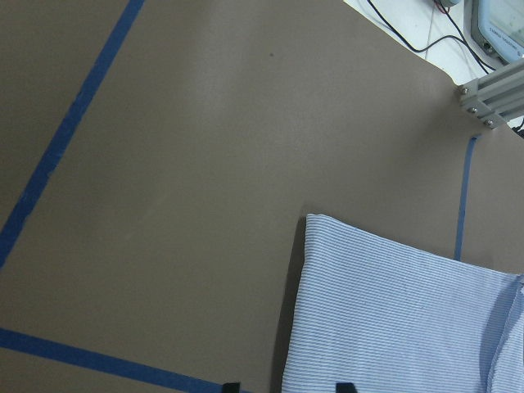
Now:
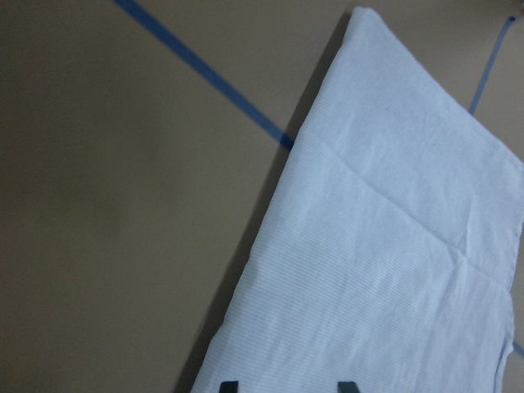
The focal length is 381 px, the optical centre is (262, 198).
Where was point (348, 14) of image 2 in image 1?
[303, 231]
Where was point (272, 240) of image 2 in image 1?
out of view
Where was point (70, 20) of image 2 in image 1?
out of view
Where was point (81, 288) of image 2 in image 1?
out of view
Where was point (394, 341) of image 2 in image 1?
out of view
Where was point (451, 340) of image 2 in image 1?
out of view
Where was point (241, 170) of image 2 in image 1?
out of view
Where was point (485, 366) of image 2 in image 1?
out of view
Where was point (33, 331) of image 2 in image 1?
out of view
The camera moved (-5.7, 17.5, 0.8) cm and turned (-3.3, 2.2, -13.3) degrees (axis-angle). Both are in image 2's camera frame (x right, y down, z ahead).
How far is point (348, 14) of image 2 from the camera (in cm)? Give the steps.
Match in image 1: (303, 231)
Lens distortion: small
Corrected for the turn = (303, 231) rotated by (3.3, -2.2, 13.3) degrees = (282, 216)
Disparity in y = 216 − 14 = 202 px
Pixels from centre = 216 − 198 = 18 px
Depth = (focal length × move down − pixels from centre × move ahead) ÷ disparity = (381 × 17.5 − 18 × 0.8) ÷ 202 = (6667.5 − 14.4) ÷ 202 = 6653.1 ÷ 202 = 32.9 cm
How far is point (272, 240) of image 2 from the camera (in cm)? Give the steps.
Match in image 1: out of view, so can't triangulate
Depth ≈ 28.2 cm
